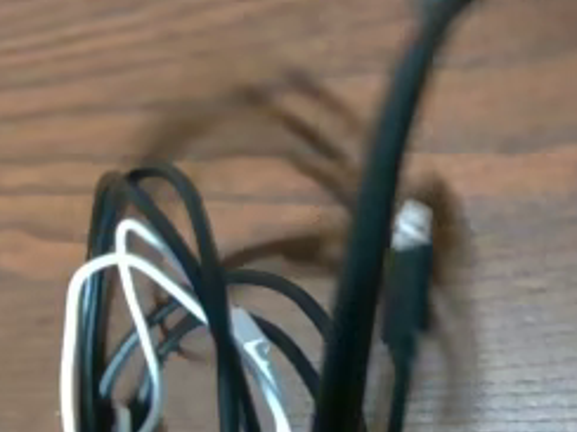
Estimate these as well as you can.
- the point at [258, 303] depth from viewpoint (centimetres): 25.6
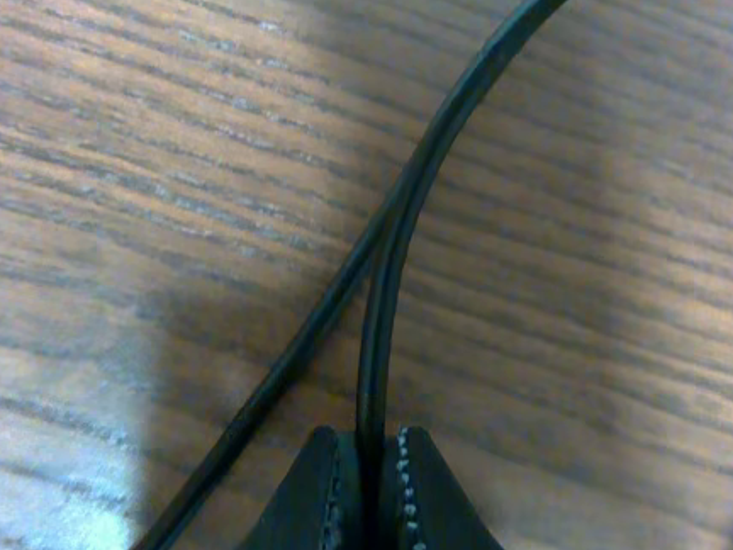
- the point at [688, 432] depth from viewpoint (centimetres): 11.0
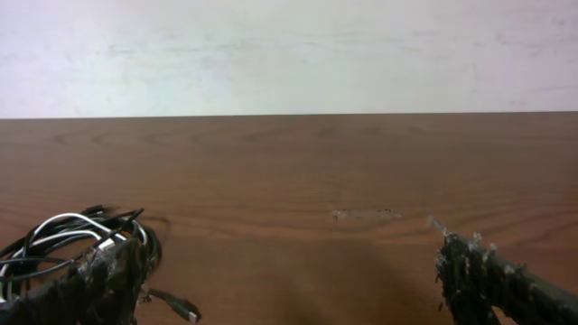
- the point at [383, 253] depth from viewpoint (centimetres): 30.0
